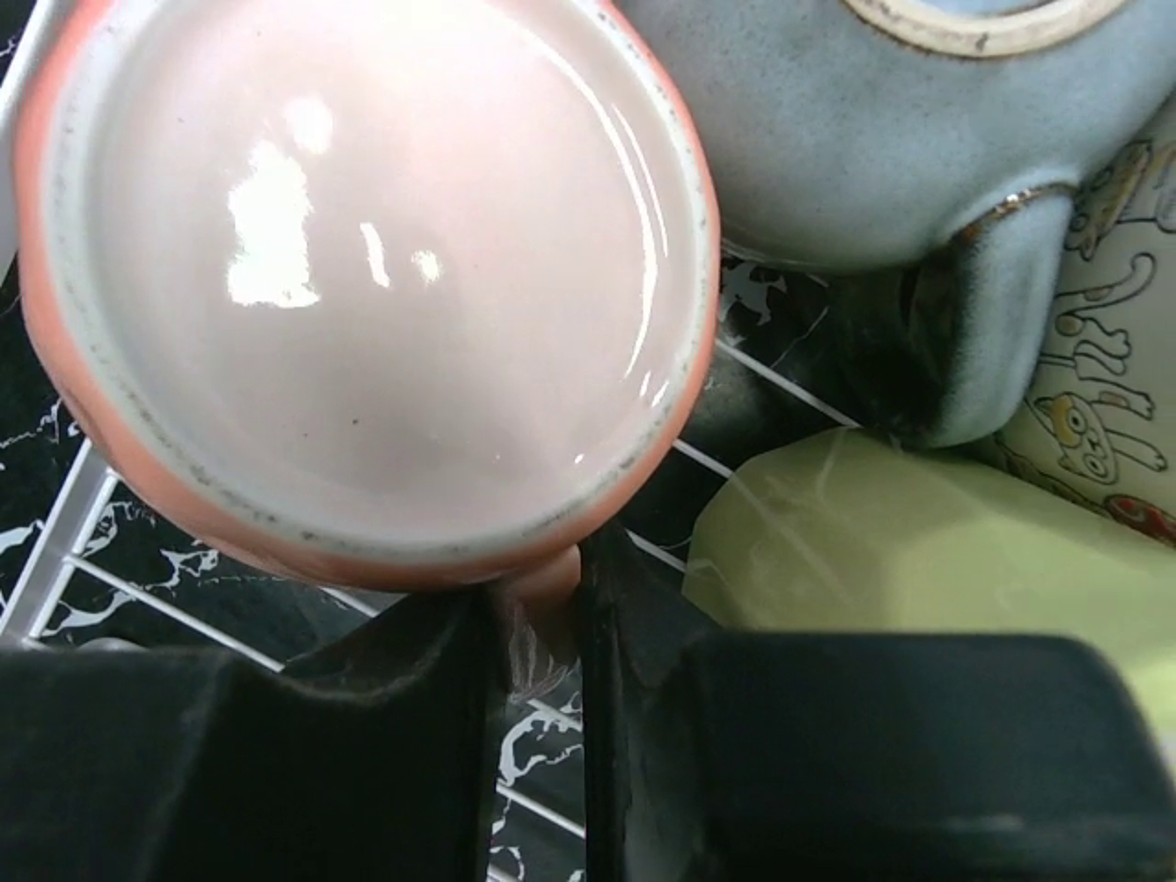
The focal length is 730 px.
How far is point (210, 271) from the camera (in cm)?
7.1
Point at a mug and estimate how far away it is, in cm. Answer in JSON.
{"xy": [370, 261], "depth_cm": 7.0}
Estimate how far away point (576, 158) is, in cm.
7.2
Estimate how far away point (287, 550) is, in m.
0.077
